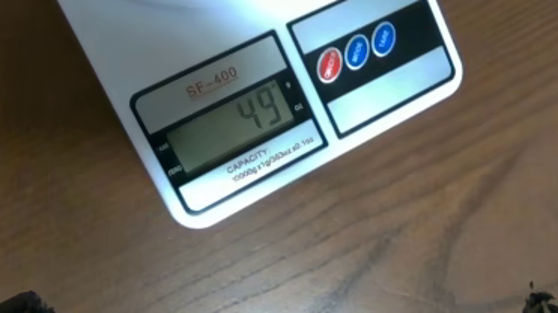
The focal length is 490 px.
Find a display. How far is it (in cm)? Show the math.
Pixel: (223, 131)
Edges: (176, 156), (284, 100)
Size in the image = sqrt((284 - 176)^2 + (156 - 100)^2) = 122 px
Real size: about 5.1 cm
Distance = focal length * real size / size in the image = 490 * 5.1 / 122 = 20.5 cm
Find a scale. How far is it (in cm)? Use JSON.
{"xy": [269, 51], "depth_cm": 20.7}
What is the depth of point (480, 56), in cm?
25.3
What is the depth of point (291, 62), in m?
0.210
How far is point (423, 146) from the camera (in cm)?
24.3
